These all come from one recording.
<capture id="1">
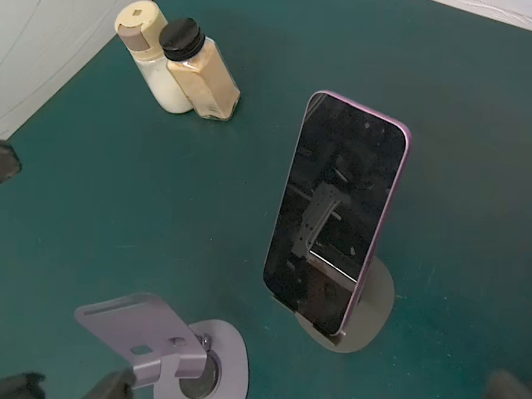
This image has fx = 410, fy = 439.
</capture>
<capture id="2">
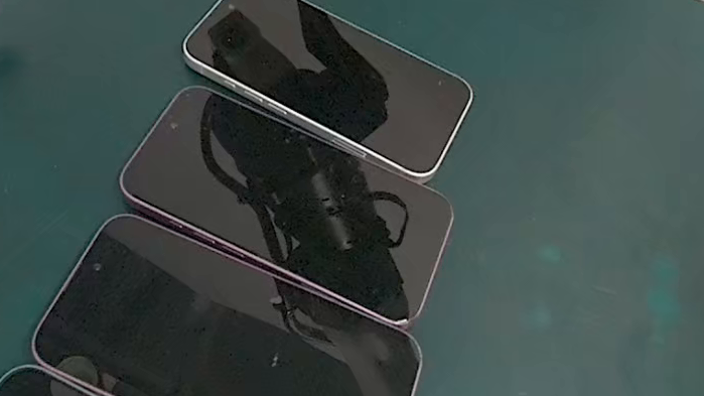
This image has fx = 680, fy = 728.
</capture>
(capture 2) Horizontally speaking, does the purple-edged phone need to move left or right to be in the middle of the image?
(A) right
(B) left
(A)

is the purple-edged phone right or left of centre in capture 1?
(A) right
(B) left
(A)

